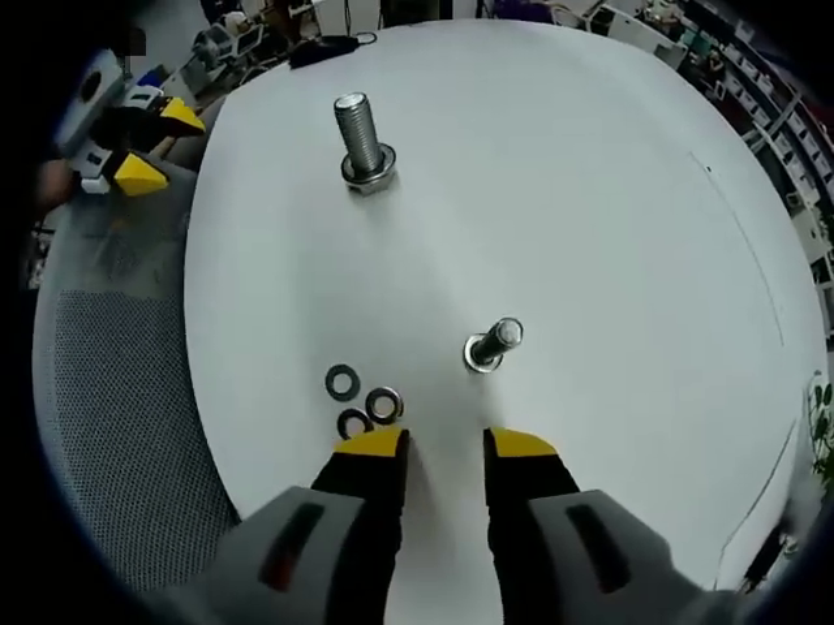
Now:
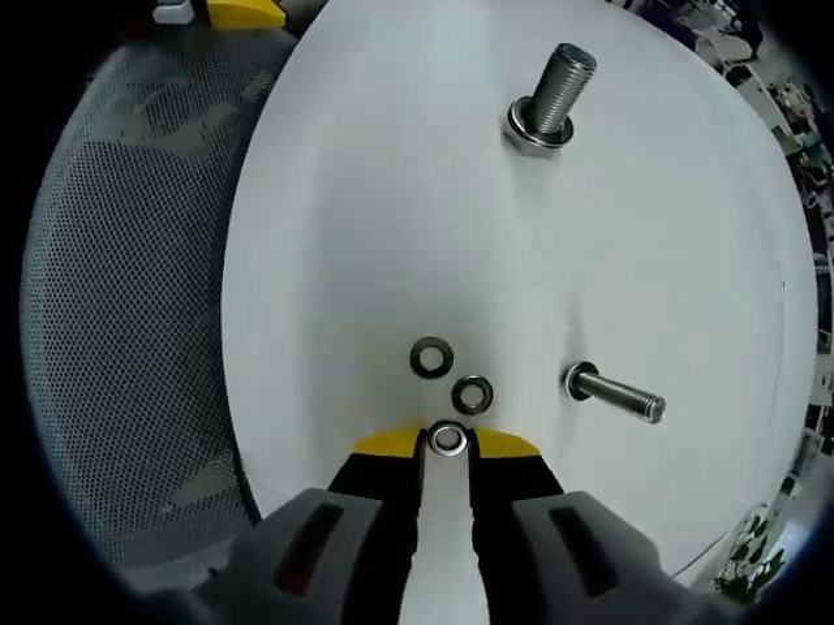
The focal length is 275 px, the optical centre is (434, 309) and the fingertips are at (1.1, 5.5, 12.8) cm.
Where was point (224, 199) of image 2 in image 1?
[179, 318]
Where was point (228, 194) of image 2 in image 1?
[180, 313]
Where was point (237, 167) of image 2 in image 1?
[181, 292]
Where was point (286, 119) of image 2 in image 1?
[203, 246]
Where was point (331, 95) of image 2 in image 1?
[229, 216]
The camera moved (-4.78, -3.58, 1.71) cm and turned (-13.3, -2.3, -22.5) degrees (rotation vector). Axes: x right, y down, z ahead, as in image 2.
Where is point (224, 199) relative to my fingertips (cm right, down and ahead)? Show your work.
In image 1: (179, 318)
Lens distortion: too large to triangulate
Depth by eye: about 13.4 cm
Right of the camera: about -14.2 cm
Down from the camera: about -7.4 cm
From the fingertips = (right, down, depth) - fingertips = (-14.2, -7.4, 13.4) - (1.1, 5.5, 12.8) = (-15.3, -12.9, 0.6) cm
Is that point where the fingertips would close? no
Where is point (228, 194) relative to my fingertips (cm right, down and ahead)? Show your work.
In image 1: (180, 313)
Lens distortion: too large to triangulate
Depth by eye: about 13.4 cm
Right of the camera: about -13.9 cm
Down from the camera: about -7.8 cm
From the fingertips = (right, down, depth) - fingertips = (-13.9, -7.8, 13.4) - (1.1, 5.5, 12.8) = (-15.0, -13.3, 0.6) cm
Is that point where the fingertips would close? no
